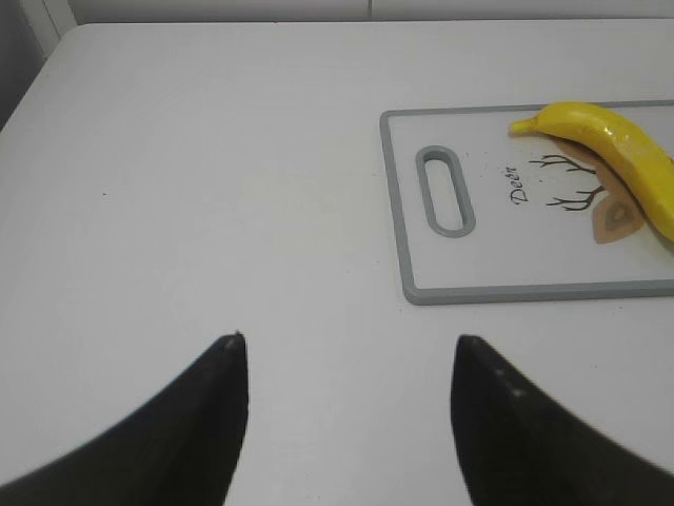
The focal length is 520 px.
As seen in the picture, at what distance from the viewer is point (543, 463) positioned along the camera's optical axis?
0.235ft

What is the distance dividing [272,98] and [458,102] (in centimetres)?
19.9

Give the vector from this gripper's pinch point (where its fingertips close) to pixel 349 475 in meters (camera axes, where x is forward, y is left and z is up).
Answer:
(0.193, -0.003, -0.110)

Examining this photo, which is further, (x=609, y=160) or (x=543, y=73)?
(x=543, y=73)

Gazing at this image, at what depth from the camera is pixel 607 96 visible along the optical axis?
0.550 metres

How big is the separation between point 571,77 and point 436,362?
38.7 centimetres

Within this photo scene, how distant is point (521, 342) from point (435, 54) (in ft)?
1.234

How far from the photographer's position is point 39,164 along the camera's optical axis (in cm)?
49.4

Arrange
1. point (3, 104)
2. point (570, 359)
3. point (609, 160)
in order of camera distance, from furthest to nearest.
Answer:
point (3, 104) → point (609, 160) → point (570, 359)

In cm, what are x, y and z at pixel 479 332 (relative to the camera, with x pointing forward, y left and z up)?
(37.3, -10.1, -6.8)

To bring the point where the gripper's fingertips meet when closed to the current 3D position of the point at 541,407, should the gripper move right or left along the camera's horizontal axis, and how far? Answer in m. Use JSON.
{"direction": "right", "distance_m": 0.031}

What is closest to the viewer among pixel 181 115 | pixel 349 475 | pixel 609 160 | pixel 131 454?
pixel 131 454

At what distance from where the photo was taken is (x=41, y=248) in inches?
16.87

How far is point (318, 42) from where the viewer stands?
2.061ft

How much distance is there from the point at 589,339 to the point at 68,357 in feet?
1.203

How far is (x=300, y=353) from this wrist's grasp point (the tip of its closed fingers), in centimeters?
25.1

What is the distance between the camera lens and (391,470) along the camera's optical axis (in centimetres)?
31.5

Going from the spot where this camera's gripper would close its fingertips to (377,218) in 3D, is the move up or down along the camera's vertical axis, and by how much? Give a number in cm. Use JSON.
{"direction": "up", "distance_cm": 4.9}

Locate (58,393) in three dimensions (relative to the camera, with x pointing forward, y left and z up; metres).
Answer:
(0.348, 0.188, -0.104)

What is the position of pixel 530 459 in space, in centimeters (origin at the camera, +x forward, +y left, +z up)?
(7.7, -2.8, -3.2)

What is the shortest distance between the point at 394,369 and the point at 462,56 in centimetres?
40.5

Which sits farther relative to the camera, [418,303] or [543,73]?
[543,73]

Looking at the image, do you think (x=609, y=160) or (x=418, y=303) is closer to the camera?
(x=418, y=303)

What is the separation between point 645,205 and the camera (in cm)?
42.8

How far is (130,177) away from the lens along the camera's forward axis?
0.482 m

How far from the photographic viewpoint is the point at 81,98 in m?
0.562

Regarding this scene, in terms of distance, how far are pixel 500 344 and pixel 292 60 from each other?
1.332 ft
